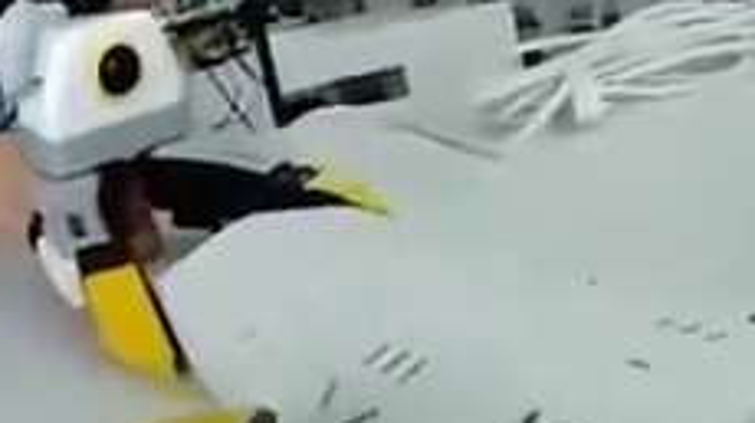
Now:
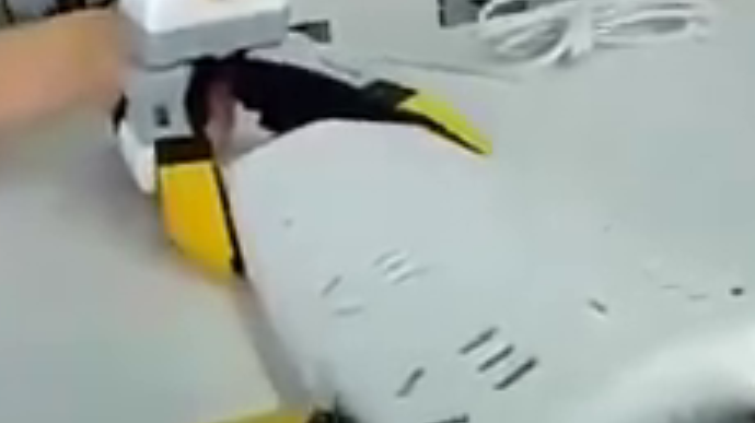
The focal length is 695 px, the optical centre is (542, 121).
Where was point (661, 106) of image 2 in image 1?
[660, 199]
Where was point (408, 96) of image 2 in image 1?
moved
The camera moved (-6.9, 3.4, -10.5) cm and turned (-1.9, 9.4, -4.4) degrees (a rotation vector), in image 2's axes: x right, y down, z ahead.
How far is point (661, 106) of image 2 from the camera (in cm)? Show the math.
Match in image 1: (660, 199)
Lens distortion: small
Without the rotation = (660, 199) rotated by (1.9, -9.4, 4.4) degrees = (539, 179)
Shift in x = 539 - 661 = -122 px
Pixels from centre = 539 - 542 = -3 px
Depth = (focal length · move right - pixels from centre · move ahead) / shift = (695 · (-6.9) - (-3) · (-10.5)) / (-122) = (-4795.5 - 31.5) / (-122) = -4827 / (-122) = 39.6 cm
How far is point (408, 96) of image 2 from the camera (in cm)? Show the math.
Match in image 1: it moved, so can't triangulate
Estimated depth ≈ 30.5 cm
